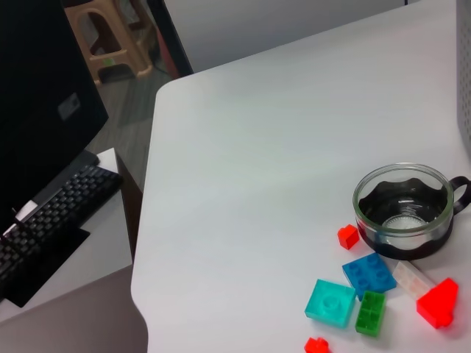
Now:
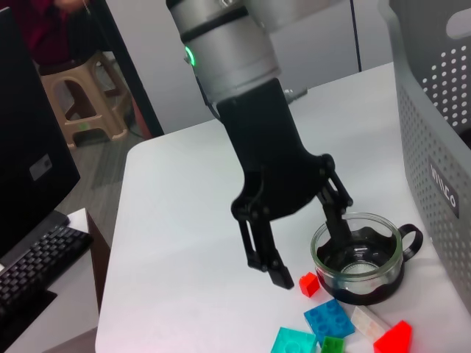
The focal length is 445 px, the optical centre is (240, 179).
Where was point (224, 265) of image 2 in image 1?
[258, 214]
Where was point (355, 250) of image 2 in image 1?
[399, 202]
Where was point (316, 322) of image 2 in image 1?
[356, 276]
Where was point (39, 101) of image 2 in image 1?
[64, 36]
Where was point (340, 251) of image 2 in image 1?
[383, 203]
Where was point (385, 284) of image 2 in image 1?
[433, 240]
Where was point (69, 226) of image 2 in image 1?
[99, 165]
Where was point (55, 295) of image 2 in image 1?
[88, 233]
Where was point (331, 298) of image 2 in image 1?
[372, 251]
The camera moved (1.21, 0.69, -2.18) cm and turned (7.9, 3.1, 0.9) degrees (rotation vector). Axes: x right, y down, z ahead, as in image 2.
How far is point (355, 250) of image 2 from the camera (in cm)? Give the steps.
Match in image 1: (399, 202)
Lens distortion: small
With the camera's turn undone = (399, 202) rotated by (-7.9, -3.1, -0.9) degrees = (375, 261)
Shift in x = 375 − 355 = 20 px
Pixels from centre = 375 − 240 = 135 px
Depth = (focal length × move right − pixels from centre × move ahead) / shift = (445 × 1.21 − 135 × (-2.18)) / 20 = (538.45 − (-294.3)) / 20 = 832.75 / 20 = 41.6 cm
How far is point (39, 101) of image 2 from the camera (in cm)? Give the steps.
Match in image 1: (64, 36)
Lens distortion: small
With the camera's turn undone = (64, 36) rotated by (-7.9, -3.1, -0.9) degrees = (40, 102)
Shift in x = 40 − 39 = 1 px, too small to triangulate
Depth ≈ 81.6 cm
